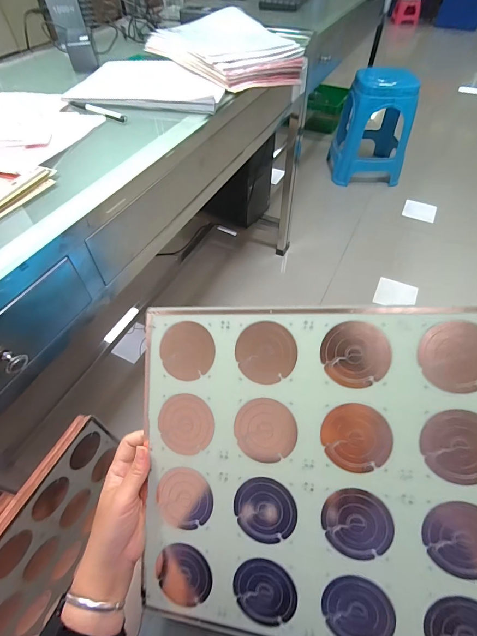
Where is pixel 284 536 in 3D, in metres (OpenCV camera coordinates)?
(0.045, 0.217, 0.321)

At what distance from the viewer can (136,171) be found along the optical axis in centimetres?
46.1

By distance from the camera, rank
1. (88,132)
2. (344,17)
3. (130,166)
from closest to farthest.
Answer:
(130,166) → (88,132) → (344,17)

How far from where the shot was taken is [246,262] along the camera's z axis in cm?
137.9

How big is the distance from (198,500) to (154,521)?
5.9cm

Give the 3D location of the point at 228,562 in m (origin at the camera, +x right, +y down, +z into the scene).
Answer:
(-0.010, 0.254, 0.336)

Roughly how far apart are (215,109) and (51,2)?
529mm

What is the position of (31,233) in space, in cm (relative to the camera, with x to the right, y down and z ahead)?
(-23.3, -9.5, 36.6)

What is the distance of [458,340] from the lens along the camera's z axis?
0.293m

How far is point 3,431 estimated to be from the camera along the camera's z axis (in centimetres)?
76.8

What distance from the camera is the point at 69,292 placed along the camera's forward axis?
16.81 inches

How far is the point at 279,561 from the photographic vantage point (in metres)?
0.322

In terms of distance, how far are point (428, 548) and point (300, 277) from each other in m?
1.278

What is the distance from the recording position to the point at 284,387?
1.083ft

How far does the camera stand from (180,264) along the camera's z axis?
4.119ft

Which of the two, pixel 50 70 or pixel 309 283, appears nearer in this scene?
pixel 50 70

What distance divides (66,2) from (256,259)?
3.053ft

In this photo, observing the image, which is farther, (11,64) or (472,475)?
(11,64)

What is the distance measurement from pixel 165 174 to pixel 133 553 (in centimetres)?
50.2

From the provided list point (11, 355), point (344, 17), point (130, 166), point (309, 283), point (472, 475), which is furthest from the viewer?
point (309, 283)

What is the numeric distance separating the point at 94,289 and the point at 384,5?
1870 mm

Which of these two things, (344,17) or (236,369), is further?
(344,17)

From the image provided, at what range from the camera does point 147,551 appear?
35.5 cm
